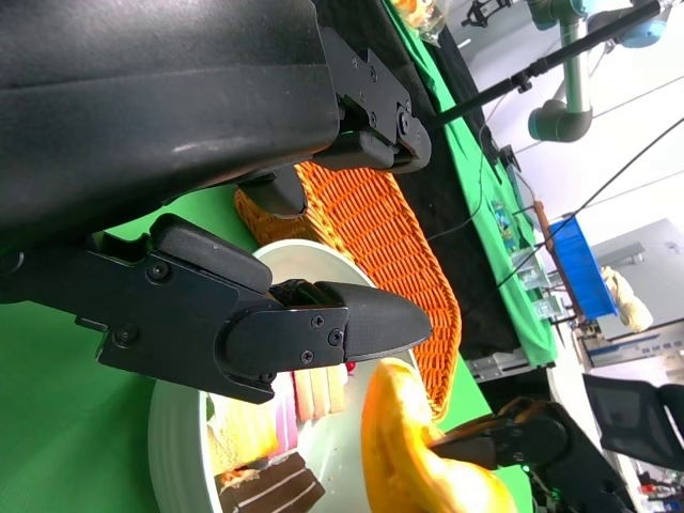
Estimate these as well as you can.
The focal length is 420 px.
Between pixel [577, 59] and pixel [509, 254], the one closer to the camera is pixel [509, 254].
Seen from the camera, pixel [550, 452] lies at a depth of 0.18 meters.
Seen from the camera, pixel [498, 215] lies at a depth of 1.01 meters.
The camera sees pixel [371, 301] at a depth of 0.09 meters.
